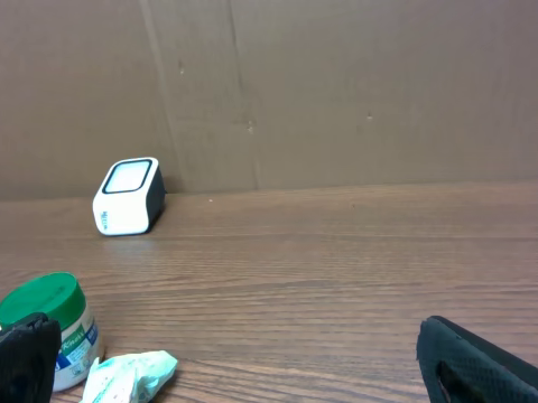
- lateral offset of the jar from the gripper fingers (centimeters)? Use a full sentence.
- The side-to-side move that centers the gripper on the jar is 16.8 centimetres left.
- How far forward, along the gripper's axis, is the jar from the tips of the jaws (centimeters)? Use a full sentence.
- Projected onto the approach axis, the distance from the fingertips to the jar comes to 17.4 centimetres.
